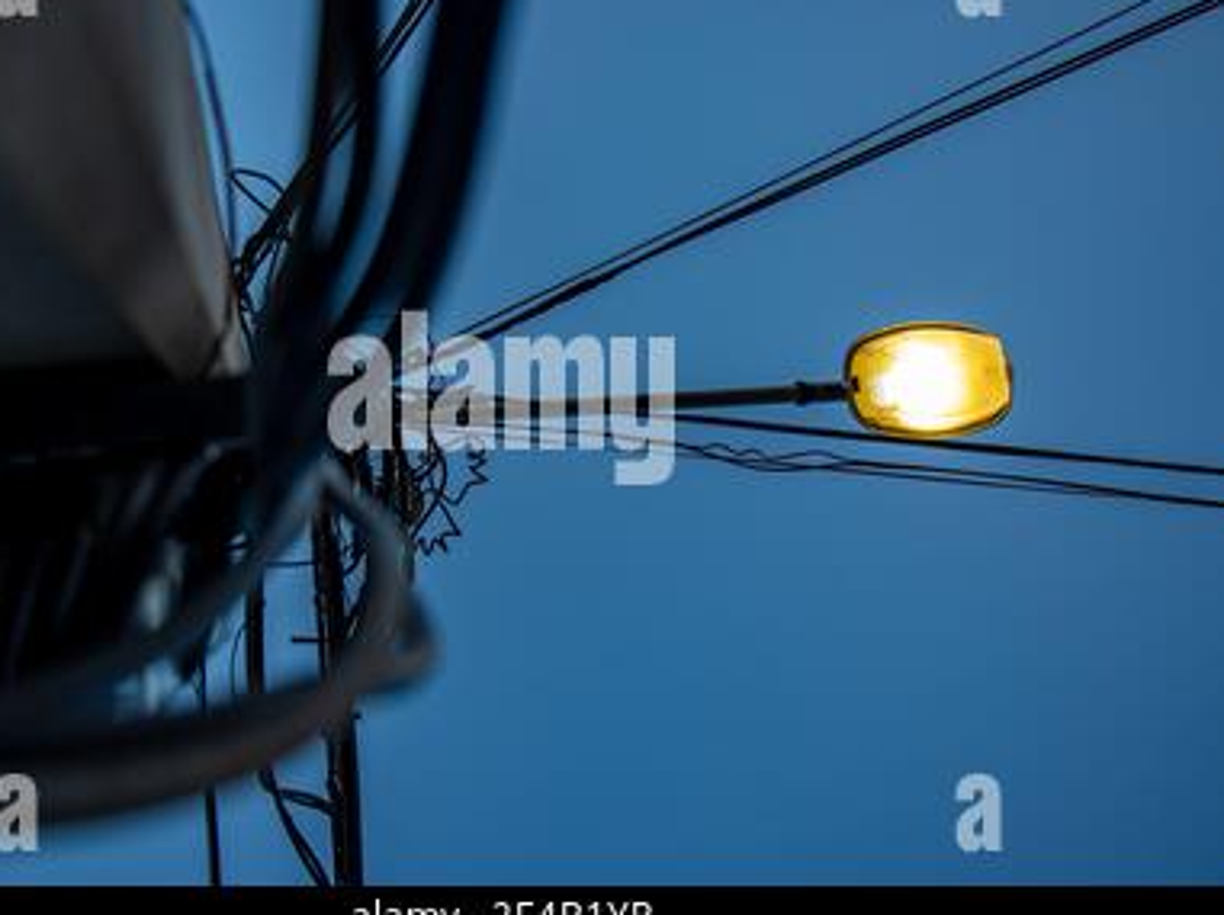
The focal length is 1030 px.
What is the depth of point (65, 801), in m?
1.249
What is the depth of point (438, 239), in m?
1.506
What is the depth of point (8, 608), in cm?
165.3
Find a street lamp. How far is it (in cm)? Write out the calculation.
Position in the image: (878, 386)
Edges: (538, 406), (1007, 374)
Span in pixels = √((1007 - 538)² + (406 - 374)²) = 470 px
Physical span ≈ 140.0 cm
Depth = focal length × physical span / span in pixels = 1030 × 140.0 / 470 = 306.8 cm
